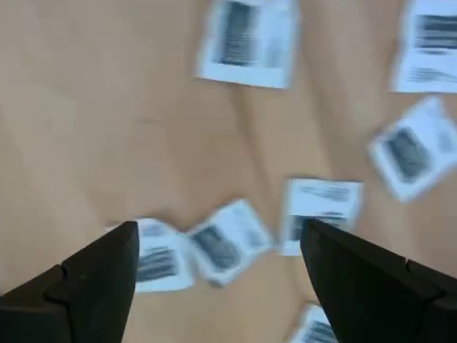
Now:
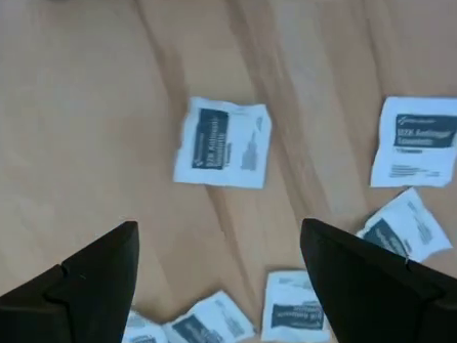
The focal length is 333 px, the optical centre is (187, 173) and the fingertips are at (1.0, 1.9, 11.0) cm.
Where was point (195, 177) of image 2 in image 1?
[219, 73]
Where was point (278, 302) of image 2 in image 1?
[298, 213]
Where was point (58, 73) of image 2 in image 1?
out of view
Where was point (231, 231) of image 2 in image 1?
[251, 133]
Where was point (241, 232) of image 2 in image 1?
[262, 134]
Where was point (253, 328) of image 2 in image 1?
[272, 240]
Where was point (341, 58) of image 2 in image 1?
out of view
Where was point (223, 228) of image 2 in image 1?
[244, 130]
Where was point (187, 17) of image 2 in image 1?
out of view
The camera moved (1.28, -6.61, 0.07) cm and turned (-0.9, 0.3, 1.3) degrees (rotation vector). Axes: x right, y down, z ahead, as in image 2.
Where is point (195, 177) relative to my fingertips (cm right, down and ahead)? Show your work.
Match in image 1: (219, 73)
Lens distortion: small
Corrected for the turn = (219, 73) rotated by (0.9, -0.3, -1.3) degrees = (215, 67)
Shift in y = 67 - 177 = -110 px
Pixels from centre = 67 - 173 = -106 px
Depth = (focal length * move down - pixels from centre * move ahead) / shift = (333 * (-6.61) - (-106) * 0.07) / (-110) = (-2201.13 - (-7.42)) / (-110) = -2193.71 / (-110) = 19.9 cm
Right of the camera = (x - centre x) * depth / focal length = (195 - 187) * 19.9 / 333 = 0.5 cm
Down from the camera = (y - centre y) * depth / focal length = (177 - 173) * 19.9 / 333 = 0.2 cm
Offset = (right, down, depth) - fingertips = (0.5, 0.2, 19.9) - (1.0, 1.9, 11.0) = (-0.5, -1.7, 8.9) cm
Is that point where the fingertips would close? no
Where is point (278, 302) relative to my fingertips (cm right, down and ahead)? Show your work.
Match in image 1: (298, 213)
Lens distortion: small
Corrected for the turn = (298, 213) rotated by (0.9, -0.3, -1.3) degrees = (297, 205)
Shift in y = 205 - 302 = -97 px
Pixels from centre = 205 - 173 = 32 px
Depth = (focal length * move down - pixels from centre * move ahead) / shift = (333 * (-6.61) - 32 * 0.07) / (-97) = (-2201.13 - 2.24) / (-97) = -2203.37 / (-97) = 22.7 cm
Right of the camera = (x - centre x) * depth / focal length = (278 - 187) * 22.7 / 333 = 6.2 cm
Down from the camera = (y - centre y) * depth / focal length = (302 - 173) * 22.7 / 333 = 8.8 cm
Offset = (right, down, depth) - fingertips = (6.2, 8.8, 22.7) - (1.0, 1.9, 11.0) = (5.2, 6.9, 11.7) cm
Is that point where the fingertips would close? no
